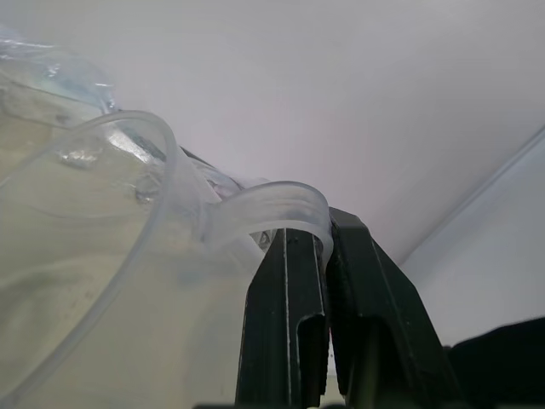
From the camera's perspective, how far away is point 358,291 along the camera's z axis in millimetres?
62

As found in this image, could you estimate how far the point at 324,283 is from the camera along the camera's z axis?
0.065 meters

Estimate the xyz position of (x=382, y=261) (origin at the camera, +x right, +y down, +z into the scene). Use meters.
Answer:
(0.023, 0.011, 0.068)

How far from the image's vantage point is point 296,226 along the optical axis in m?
0.077

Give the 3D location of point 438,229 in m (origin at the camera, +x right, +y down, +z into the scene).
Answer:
(0.437, 0.065, 0.878)

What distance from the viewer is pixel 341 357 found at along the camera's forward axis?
0.065 metres

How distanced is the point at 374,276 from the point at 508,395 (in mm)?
37

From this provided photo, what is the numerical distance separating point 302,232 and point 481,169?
907mm

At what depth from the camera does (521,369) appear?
7.6cm

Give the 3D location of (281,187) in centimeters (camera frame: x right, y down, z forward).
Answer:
(0.3, -0.4, 8.6)

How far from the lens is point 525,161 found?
81.4 centimetres

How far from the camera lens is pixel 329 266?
0.243 feet

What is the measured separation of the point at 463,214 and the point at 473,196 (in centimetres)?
5.1

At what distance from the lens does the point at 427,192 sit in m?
0.845

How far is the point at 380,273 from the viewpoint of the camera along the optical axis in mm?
66

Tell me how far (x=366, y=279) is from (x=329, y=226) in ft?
0.058
